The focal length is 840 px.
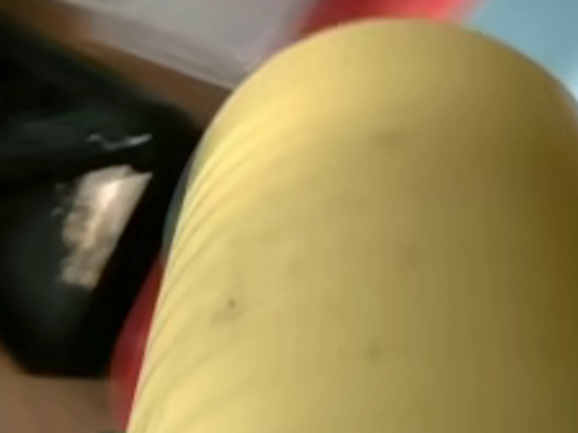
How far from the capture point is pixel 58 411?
1.834 feet

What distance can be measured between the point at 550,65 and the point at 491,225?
0.279 metres

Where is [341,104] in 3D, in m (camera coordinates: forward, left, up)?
(0.098, -0.006, 0.013)

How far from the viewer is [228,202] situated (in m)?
0.097

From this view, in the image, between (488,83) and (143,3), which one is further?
(143,3)

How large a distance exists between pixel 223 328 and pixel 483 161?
0.107 ft

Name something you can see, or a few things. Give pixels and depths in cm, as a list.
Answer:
- yellow cup (421, 328): 7.4 cm

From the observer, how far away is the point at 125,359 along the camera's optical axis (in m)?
0.518

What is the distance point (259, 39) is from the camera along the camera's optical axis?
1.622 ft

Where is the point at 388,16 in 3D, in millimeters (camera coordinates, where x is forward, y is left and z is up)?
(454, -55, 110)

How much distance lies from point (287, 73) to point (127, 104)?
0.458 ft

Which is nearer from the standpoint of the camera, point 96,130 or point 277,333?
point 277,333

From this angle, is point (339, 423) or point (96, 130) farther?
point (96, 130)

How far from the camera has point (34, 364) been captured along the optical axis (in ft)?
1.771

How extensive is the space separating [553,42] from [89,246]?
37.1 cm

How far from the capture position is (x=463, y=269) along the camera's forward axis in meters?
0.078

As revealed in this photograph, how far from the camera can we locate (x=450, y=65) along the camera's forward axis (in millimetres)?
100

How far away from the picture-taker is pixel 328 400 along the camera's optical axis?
7.0cm
